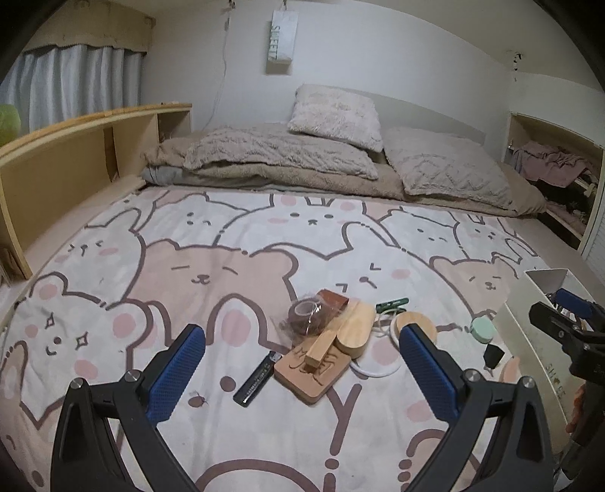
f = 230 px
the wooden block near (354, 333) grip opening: 37 millimeters
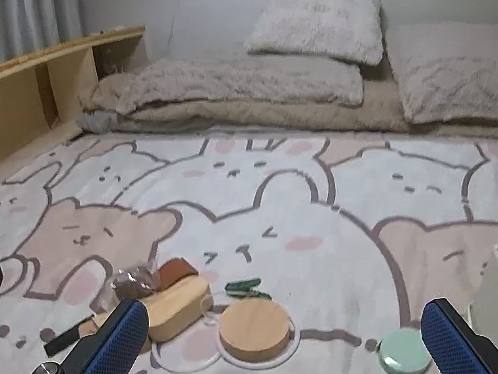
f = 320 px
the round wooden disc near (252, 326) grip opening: 66 millimeters
